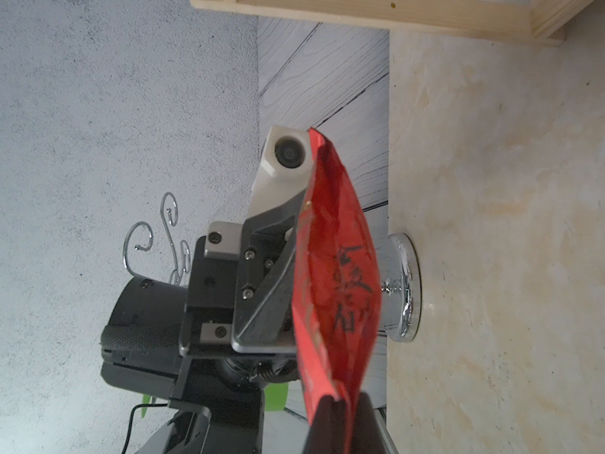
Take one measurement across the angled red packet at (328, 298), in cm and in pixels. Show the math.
Actual size ≈ 2.5 cm
Endpoints: (293, 296), (380, 301)
Size in pixels = √((380 − 293)² + (301 − 296)²) = 87 px
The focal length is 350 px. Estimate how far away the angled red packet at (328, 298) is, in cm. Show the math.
Depth = focal length × actual size / size in pixels = 350 × 2.5 / 87 = 10.1 cm
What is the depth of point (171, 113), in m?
0.622
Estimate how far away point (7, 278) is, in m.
0.561
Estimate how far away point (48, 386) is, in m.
0.565
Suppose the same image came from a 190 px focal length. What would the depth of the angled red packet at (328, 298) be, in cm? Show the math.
Depth = focal length × actual size / size in pixels = 190 × 2.5 / 87 = 5.5 cm
